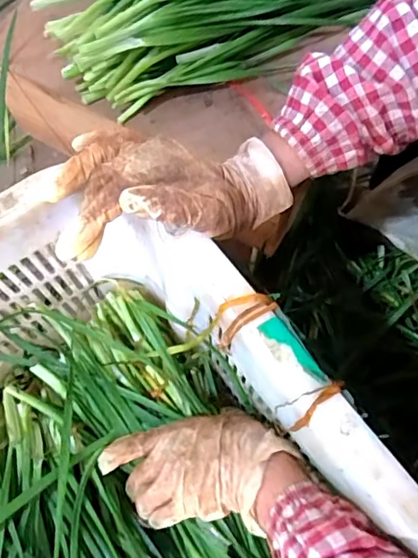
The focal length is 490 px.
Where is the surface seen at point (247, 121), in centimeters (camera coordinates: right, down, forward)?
(3.6, -15.0, 46.0)

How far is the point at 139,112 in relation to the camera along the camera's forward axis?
1.532ft

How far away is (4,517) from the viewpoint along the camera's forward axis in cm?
38.4

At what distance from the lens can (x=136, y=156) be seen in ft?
1.05

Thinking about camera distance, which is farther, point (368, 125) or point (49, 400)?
point (49, 400)

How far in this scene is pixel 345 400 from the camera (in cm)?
28.5

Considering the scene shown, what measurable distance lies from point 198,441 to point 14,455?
6.28 inches

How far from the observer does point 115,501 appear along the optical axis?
425 mm

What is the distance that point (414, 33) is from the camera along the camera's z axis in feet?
1.02

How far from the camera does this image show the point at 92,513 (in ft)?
1.36

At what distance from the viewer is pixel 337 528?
0.28m

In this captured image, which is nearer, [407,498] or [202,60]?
[407,498]

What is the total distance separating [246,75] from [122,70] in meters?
0.12

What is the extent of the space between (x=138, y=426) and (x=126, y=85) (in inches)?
12.00

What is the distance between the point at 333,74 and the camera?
0.33 meters

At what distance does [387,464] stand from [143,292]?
294 mm

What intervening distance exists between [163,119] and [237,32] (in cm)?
10.7

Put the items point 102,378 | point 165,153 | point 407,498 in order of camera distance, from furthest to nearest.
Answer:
1. point 102,378
2. point 165,153
3. point 407,498

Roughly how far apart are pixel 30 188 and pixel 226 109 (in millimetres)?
215

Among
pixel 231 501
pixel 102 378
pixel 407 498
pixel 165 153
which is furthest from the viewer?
pixel 102 378

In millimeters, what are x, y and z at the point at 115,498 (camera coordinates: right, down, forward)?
(-80, 188, 427)

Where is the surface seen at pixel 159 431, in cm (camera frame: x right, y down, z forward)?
(-4.2, 12.8, 41.8)

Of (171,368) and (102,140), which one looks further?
(171,368)
